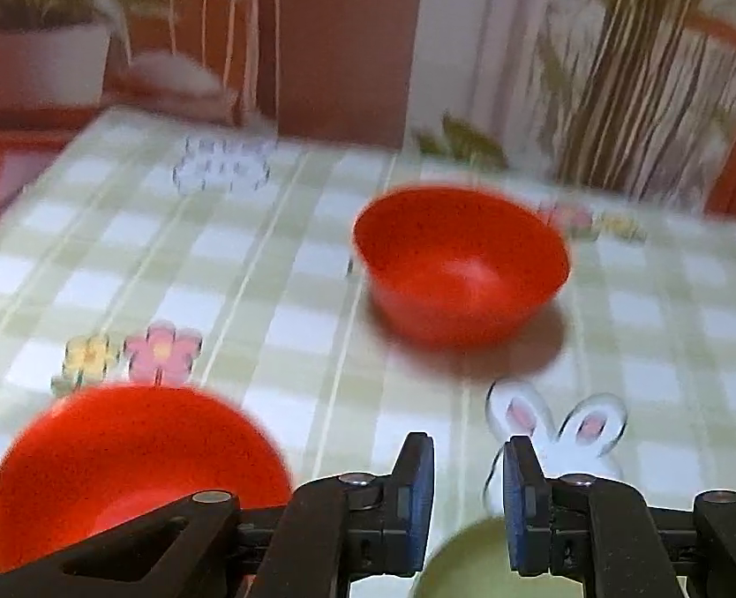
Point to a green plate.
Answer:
(486, 579)

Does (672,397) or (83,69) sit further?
(83,69)

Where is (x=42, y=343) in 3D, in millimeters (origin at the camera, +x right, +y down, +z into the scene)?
(-175, 24, 318)

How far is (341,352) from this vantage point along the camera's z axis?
327 millimetres

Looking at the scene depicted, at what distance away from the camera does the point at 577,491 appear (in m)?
0.097

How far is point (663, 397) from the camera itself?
313 mm

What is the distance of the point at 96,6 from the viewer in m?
0.459

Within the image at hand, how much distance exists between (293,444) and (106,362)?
10.8cm

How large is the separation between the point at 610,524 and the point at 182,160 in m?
0.436

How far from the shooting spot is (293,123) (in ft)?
1.746

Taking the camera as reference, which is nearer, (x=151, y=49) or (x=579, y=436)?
(x=579, y=436)

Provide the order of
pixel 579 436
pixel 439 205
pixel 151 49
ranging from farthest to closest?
pixel 151 49 → pixel 439 205 → pixel 579 436

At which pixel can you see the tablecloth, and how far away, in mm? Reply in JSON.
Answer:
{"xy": [698, 315], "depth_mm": 363}

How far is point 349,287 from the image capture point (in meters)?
0.365

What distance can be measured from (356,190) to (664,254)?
216 mm

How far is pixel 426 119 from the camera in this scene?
1.675 feet

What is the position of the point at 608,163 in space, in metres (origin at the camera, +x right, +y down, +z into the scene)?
(0.196, -0.112, 0.504)

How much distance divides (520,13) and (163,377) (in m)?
0.345

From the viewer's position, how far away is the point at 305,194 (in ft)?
1.428
